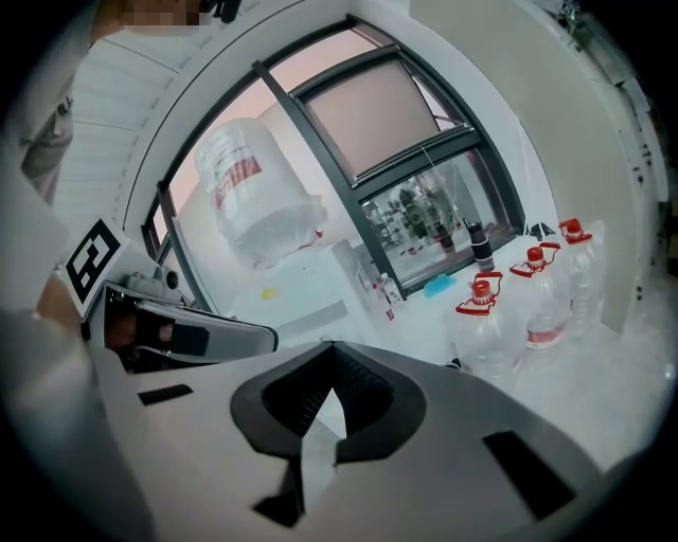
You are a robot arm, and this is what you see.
Pixel [273, 235] appears at a camera distance of 36.3 centimeters.
The distance from the camera to pixel [357, 245] is 96.2 centimeters.
Of pixel [265, 313] and pixel [316, 201], the one sitting further away is pixel [316, 201].
